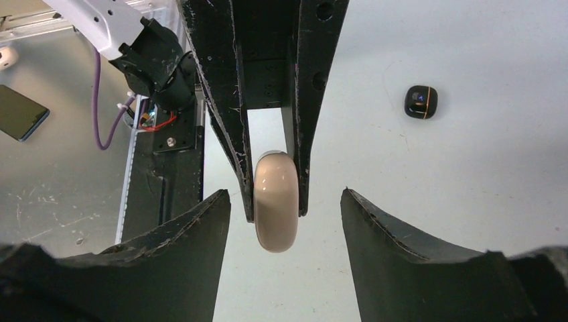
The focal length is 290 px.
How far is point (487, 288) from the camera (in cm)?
4.6
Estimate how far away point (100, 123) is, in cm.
51.7
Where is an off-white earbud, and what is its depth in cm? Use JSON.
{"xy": [274, 194], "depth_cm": 13.9}
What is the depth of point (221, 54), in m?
0.128
